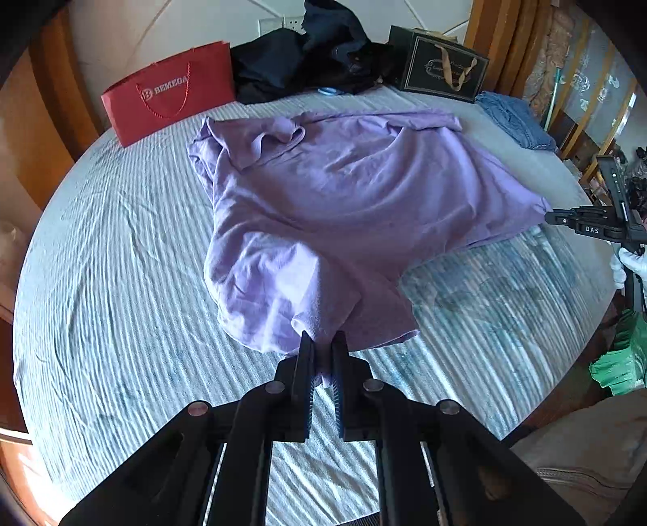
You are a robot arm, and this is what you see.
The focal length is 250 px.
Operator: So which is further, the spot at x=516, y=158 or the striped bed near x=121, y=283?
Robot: the spot at x=516, y=158
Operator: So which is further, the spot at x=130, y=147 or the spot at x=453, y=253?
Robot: the spot at x=130, y=147
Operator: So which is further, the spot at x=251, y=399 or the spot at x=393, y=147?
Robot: the spot at x=393, y=147
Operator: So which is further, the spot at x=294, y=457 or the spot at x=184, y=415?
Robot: the spot at x=294, y=457
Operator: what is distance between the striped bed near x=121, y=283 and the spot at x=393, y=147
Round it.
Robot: approx. 0.41 m
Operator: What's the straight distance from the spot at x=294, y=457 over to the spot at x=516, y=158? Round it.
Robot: approx. 0.66 m
